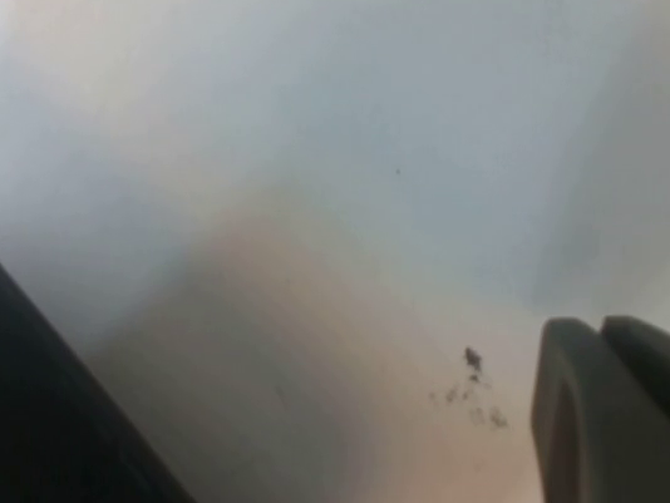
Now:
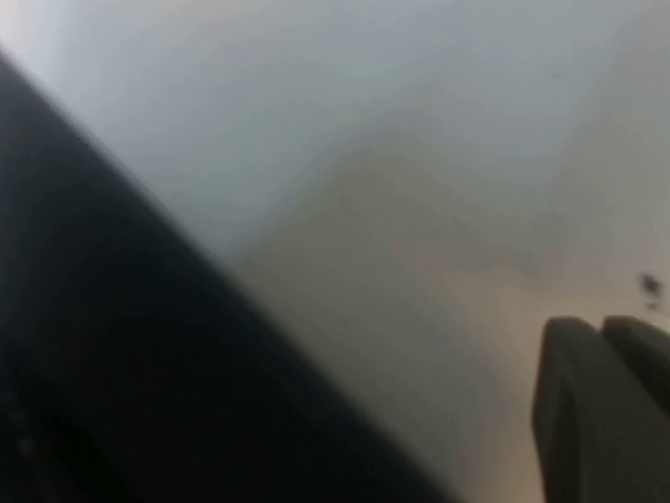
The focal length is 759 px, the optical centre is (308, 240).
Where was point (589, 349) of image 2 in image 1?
on the gripper
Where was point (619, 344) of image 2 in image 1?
on the gripper
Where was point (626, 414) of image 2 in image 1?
on the gripper
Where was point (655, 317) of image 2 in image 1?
[484, 391]
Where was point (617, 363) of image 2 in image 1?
on the gripper
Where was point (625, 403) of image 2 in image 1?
on the gripper
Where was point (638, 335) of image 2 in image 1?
on the gripper
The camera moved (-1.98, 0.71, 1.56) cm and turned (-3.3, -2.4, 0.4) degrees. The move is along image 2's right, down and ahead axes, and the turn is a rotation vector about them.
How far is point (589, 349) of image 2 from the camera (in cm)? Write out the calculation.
In image 1: it moves with the camera, so can't triangulate
Depth ≈ 10.1 cm
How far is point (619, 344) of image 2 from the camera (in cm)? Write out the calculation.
In image 1: it moves with the camera, so can't triangulate
Depth ≈ 10.4 cm
